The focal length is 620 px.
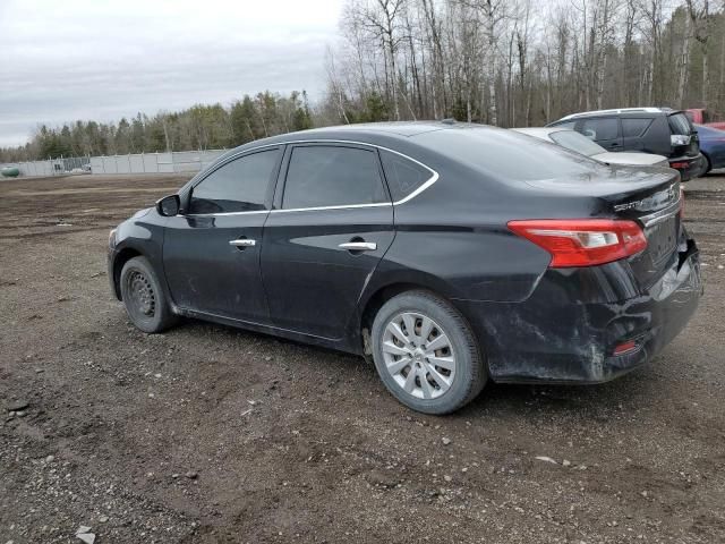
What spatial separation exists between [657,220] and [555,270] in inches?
29.8

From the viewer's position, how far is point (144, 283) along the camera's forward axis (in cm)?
540

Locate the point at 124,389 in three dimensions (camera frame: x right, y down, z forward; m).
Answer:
(-1.65, 0.81, 4.29)

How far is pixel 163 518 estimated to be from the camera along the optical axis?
9.20ft

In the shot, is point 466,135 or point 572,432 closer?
point 572,432

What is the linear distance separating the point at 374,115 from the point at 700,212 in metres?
29.4

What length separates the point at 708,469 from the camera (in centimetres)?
290

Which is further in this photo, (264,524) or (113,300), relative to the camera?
(113,300)

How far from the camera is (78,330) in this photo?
5.73 m

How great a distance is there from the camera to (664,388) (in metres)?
3.78

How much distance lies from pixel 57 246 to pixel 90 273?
338cm

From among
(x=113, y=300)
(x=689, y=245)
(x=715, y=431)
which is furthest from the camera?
(x=113, y=300)

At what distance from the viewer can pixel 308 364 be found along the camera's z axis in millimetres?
4535

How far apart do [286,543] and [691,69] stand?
5309 centimetres

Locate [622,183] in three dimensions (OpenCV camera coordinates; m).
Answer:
(1.39, -0.48, 3.33)

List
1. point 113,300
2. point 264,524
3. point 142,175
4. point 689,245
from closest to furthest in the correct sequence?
1. point 264,524
2. point 689,245
3. point 113,300
4. point 142,175

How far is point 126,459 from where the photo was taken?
3336 mm

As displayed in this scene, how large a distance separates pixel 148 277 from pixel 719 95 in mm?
43881

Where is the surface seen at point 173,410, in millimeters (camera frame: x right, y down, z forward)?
(-1187, 873, 3908)

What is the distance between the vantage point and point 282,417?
12.3 feet

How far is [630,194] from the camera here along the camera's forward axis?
3107 millimetres

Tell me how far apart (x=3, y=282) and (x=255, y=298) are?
18.5 feet

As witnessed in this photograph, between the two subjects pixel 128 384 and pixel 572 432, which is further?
pixel 128 384
